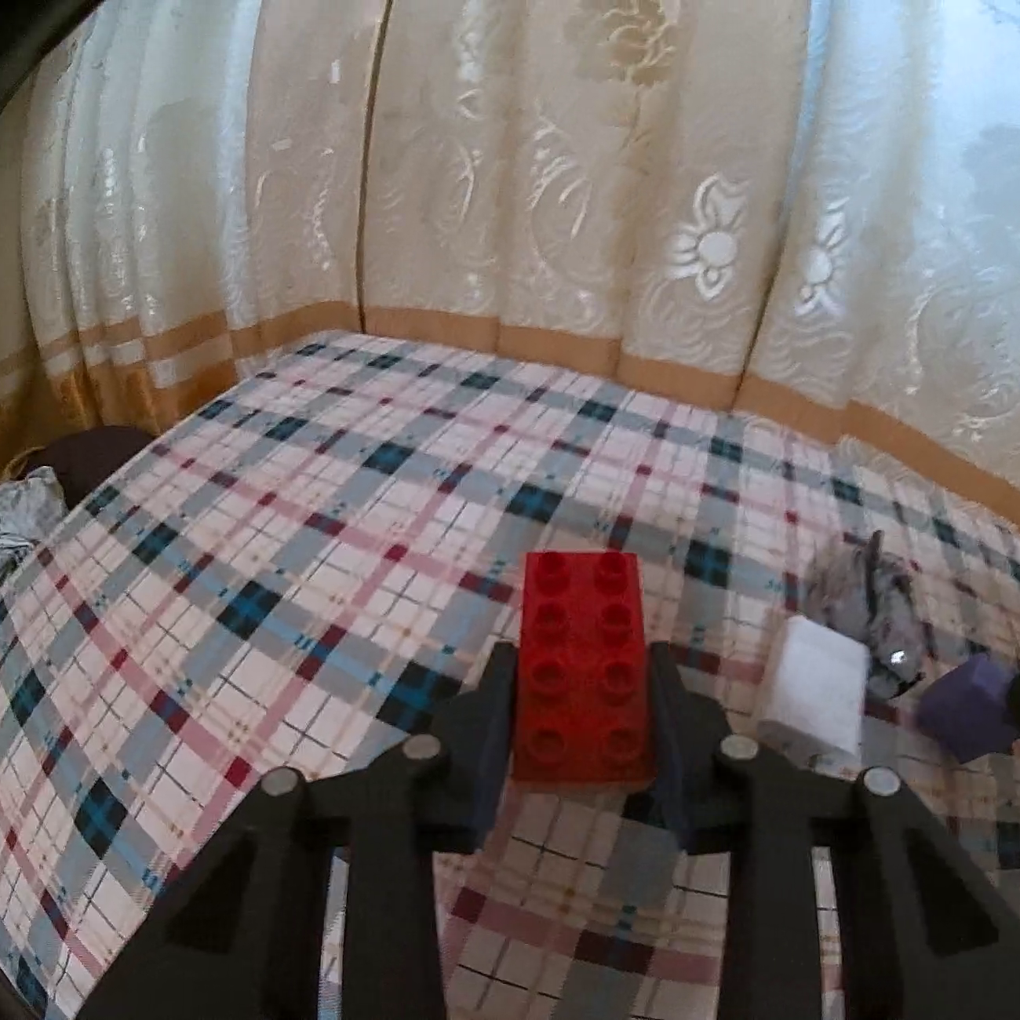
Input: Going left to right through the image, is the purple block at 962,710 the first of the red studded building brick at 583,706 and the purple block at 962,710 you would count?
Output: No.
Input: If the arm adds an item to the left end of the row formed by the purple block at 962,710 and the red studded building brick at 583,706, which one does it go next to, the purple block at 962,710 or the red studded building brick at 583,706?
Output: The red studded building brick.
